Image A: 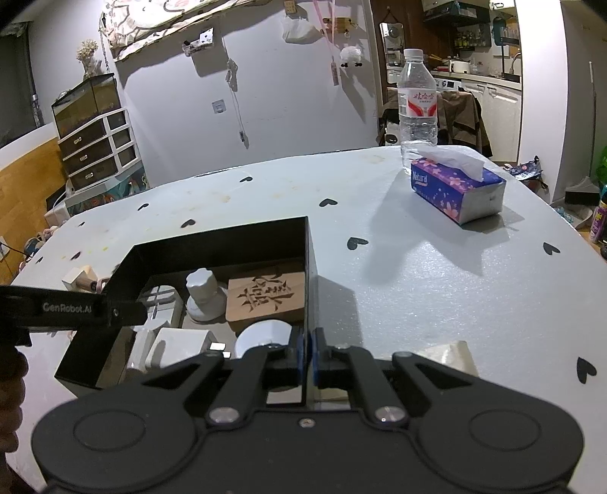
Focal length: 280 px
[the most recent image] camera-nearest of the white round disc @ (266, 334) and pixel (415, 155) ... white round disc @ (266, 334)
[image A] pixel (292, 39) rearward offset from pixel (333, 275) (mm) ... 573
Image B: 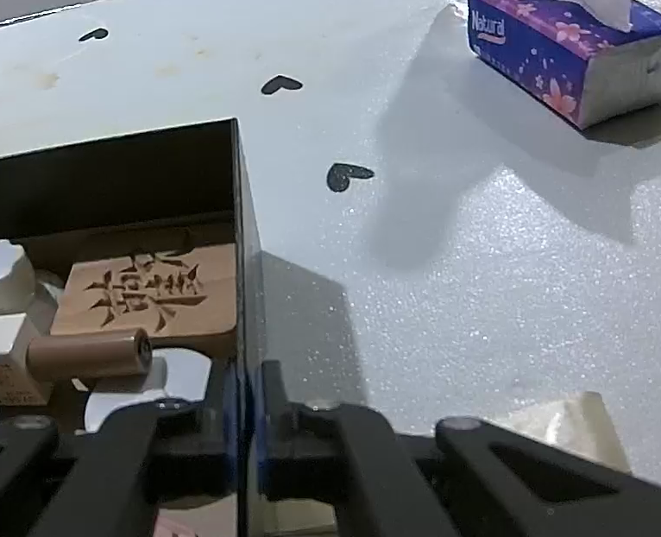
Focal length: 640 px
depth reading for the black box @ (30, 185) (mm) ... 258
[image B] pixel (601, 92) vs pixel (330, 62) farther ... pixel (330, 62)
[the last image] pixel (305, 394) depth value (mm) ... 233
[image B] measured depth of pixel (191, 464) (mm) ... 87
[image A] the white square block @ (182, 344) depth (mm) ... 205
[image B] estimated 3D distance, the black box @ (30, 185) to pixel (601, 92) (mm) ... 299
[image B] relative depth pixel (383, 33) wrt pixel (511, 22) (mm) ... 104
